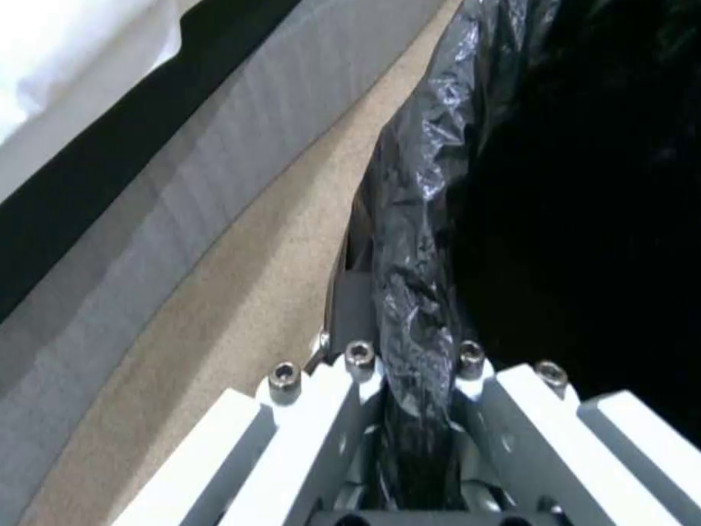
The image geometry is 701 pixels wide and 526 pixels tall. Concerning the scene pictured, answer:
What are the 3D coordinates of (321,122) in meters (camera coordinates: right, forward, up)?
(-0.053, 0.693, 0.194)

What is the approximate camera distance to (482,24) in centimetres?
13.4

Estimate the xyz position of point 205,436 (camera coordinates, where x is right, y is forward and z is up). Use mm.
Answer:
(-28, 74, -25)

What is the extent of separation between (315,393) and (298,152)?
62.3 cm

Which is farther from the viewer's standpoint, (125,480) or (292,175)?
(292,175)

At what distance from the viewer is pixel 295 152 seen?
0.675 m

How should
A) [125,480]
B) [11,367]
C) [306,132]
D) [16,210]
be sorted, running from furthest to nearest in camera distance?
1. [306,132]
2. [125,480]
3. [11,367]
4. [16,210]

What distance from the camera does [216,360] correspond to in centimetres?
50.6

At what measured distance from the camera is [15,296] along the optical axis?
13.09 inches

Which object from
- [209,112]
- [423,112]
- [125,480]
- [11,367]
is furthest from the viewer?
[209,112]

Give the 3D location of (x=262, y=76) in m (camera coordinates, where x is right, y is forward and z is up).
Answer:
(-0.129, 0.552, 0.205)

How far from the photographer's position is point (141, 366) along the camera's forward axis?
0.510m

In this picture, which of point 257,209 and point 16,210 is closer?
point 16,210

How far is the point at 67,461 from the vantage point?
45.6cm

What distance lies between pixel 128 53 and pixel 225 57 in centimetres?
17.0

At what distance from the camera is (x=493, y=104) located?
146mm

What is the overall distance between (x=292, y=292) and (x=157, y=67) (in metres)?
0.271

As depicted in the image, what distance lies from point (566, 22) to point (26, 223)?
0.398 metres

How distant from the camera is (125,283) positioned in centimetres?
48.3

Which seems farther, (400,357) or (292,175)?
(292,175)

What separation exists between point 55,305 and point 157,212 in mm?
134

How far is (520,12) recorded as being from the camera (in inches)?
5.32

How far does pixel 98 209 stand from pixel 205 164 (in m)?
0.170
